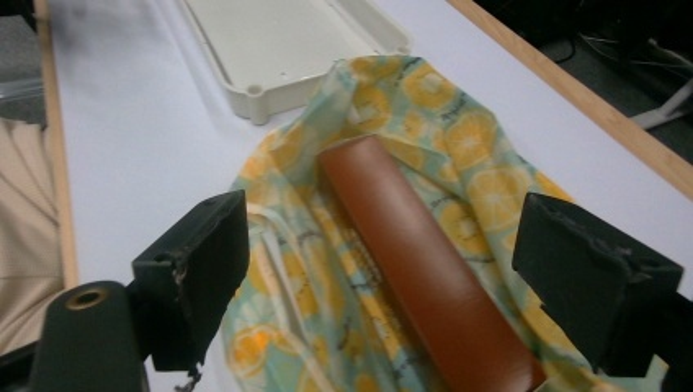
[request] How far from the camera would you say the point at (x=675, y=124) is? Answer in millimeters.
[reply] Somewhere near 1409 mm.
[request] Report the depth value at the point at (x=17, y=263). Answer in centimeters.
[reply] I'd estimate 29.2 cm.
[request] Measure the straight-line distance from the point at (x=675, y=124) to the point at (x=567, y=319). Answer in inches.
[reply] About 73.6 in apart.
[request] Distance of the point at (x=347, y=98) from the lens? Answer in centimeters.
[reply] That's 25.6 cm.
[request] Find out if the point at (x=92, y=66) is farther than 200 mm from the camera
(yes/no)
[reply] yes
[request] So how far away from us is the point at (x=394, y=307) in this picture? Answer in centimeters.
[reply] The point at (x=394, y=307) sits about 23.5 cm away.
